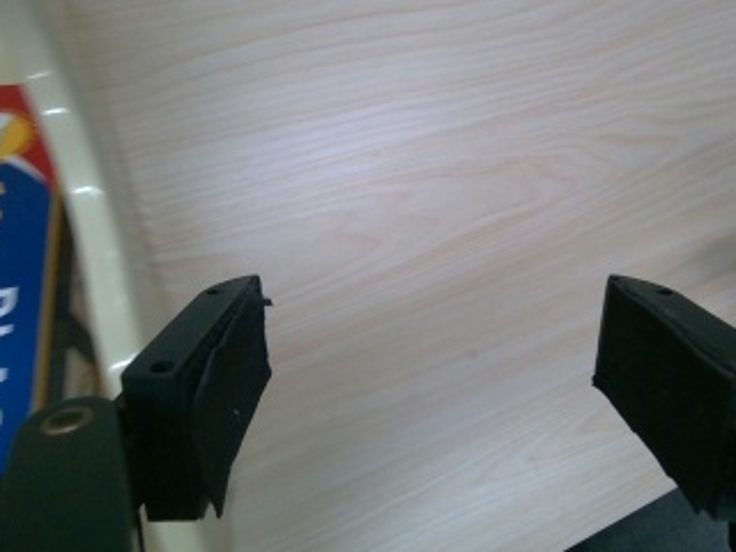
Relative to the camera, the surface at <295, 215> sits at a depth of 11.5 inches.
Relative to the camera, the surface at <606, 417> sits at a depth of 13.4 inches.
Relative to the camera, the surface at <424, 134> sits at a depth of 12.2 inches.
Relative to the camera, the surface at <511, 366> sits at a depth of 12.7 inches.
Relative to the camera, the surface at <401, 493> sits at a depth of 12.0 inches.
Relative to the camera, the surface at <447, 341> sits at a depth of 12.3 inches.
